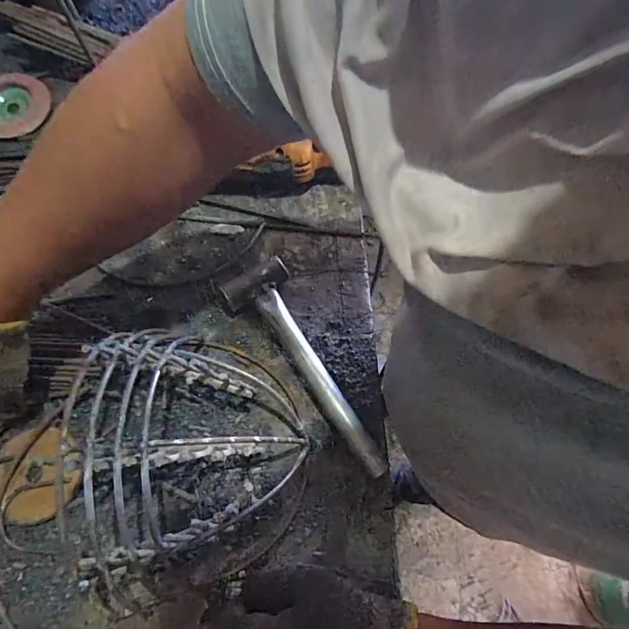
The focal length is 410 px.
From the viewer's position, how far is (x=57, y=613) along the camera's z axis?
0.330 m

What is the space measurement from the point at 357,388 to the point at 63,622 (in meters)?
0.334

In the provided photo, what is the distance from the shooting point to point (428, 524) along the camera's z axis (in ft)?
3.814

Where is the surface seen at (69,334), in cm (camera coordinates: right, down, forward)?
(-25.0, 2.2, 41.3)

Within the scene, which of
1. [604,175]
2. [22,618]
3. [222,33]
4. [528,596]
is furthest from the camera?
[528,596]

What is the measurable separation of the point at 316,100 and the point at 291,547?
13.40 inches

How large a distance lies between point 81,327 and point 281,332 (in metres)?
0.205

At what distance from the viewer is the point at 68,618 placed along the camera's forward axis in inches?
12.94

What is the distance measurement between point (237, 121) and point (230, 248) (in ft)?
0.779

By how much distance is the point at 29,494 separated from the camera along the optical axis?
0.362m

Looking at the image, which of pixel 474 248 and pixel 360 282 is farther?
pixel 360 282

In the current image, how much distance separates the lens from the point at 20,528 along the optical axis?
1.163ft

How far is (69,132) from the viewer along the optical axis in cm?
25.6

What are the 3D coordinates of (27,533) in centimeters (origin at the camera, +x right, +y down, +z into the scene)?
(-26.5, 20.3, 35.5)

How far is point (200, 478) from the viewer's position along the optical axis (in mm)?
373

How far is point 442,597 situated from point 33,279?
1.235m

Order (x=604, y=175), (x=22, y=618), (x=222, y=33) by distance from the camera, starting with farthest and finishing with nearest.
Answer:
1. (x=22, y=618)
2. (x=222, y=33)
3. (x=604, y=175)

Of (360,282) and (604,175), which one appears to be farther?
(360,282)

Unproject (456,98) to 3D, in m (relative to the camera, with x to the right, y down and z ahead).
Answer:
(0.061, -0.093, 0.192)

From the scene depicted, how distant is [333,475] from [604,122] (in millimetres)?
323

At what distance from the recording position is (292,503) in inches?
14.45

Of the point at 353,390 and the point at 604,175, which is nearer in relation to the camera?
the point at 604,175

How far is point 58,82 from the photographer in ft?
1.791
